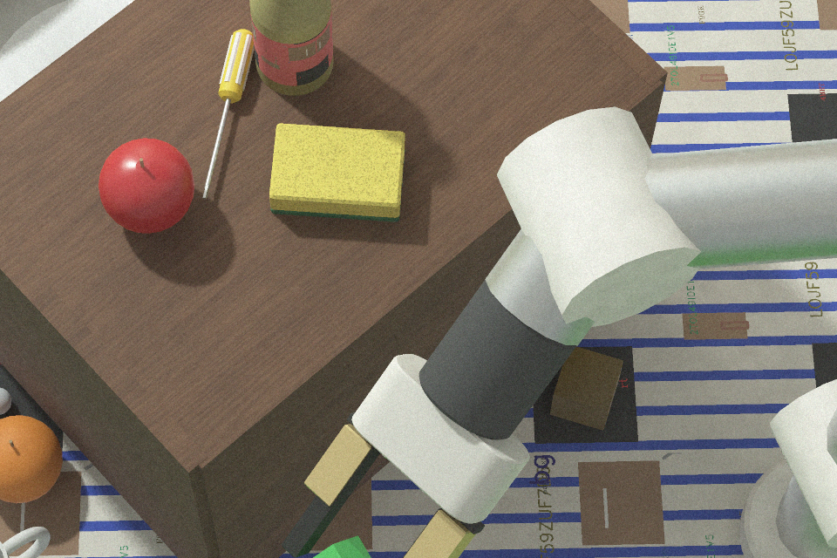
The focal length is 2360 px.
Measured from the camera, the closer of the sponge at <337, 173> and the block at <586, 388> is the sponge.
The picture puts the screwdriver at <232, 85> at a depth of 1.70 m.
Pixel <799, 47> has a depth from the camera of 2.10 m.
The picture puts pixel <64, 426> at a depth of 1.92 m.
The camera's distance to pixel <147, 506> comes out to 1.85 m.
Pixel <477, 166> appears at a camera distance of 1.69 m.
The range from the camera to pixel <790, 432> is 1.73 m.
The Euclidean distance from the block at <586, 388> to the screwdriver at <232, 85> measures 0.42 m.
